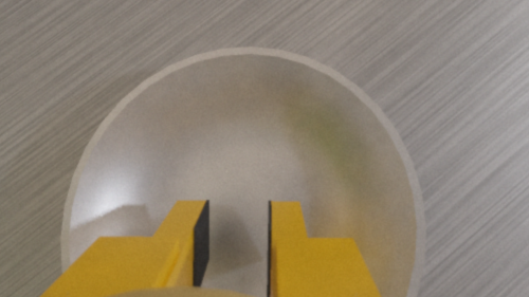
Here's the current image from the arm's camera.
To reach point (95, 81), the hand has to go left.
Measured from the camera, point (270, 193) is 0.16 m away.
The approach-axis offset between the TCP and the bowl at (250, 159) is 0.02 m.
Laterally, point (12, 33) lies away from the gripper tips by 0.11 m to the left.
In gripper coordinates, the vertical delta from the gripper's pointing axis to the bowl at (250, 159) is 0.02 m up.
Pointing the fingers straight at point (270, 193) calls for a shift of 0.01 m to the right and 0.01 m up.
